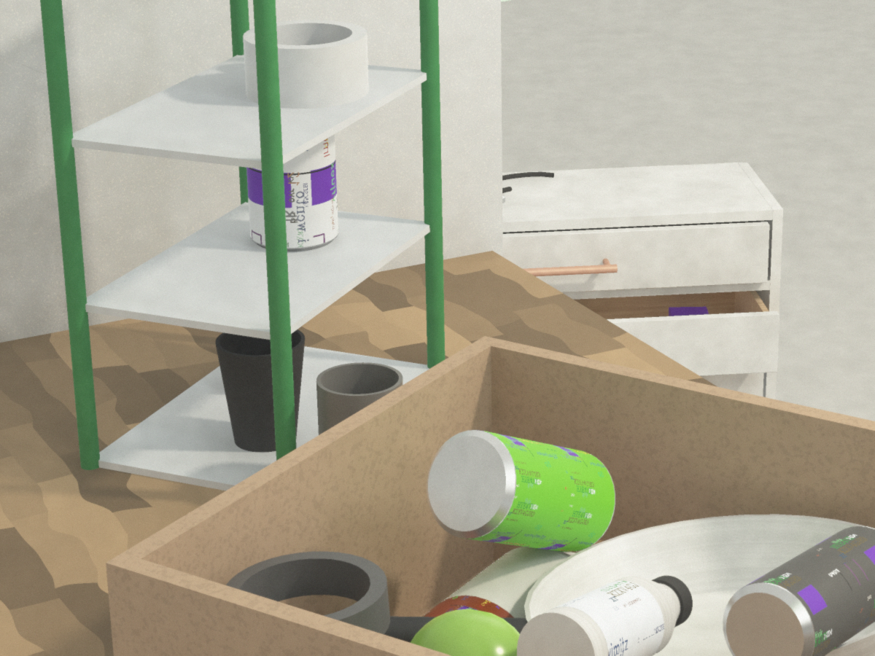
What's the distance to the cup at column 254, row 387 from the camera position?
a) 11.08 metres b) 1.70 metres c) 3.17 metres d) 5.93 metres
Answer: b)
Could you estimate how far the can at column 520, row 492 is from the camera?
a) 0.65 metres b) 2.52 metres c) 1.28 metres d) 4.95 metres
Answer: c)
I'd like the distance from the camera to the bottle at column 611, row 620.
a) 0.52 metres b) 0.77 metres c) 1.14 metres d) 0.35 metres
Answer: c)
